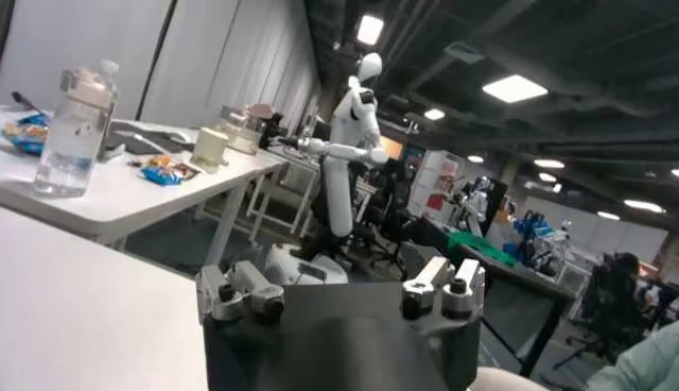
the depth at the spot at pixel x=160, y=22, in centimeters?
262.3 centimeters
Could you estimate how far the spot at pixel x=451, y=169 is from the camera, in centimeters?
499.2 centimeters
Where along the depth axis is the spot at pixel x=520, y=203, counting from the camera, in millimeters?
7115 millimeters
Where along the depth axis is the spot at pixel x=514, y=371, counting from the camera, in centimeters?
256.6 centimeters
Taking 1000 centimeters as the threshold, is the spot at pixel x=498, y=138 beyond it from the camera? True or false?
false
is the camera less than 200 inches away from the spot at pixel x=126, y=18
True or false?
true
